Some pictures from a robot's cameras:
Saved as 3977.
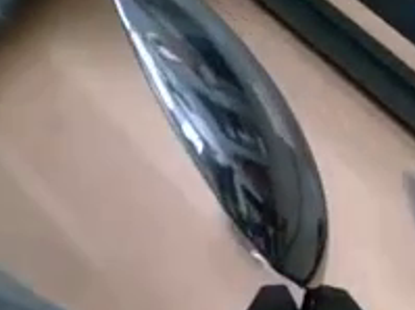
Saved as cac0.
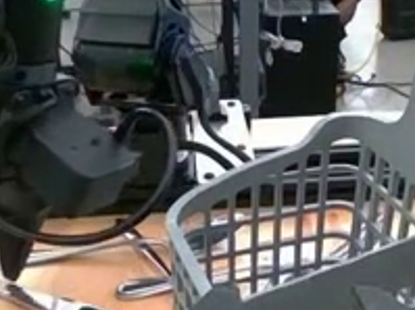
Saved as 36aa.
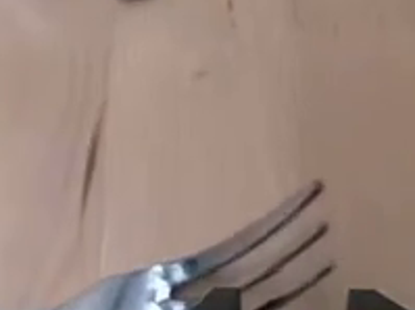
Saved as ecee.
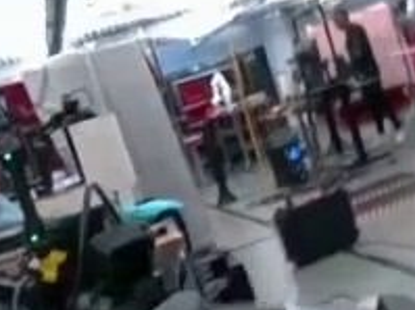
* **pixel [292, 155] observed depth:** 589.6 cm
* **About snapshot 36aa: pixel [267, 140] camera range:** 14.8 cm
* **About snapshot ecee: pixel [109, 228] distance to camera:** 64.8 cm
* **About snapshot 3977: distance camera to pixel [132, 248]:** 34.9 cm
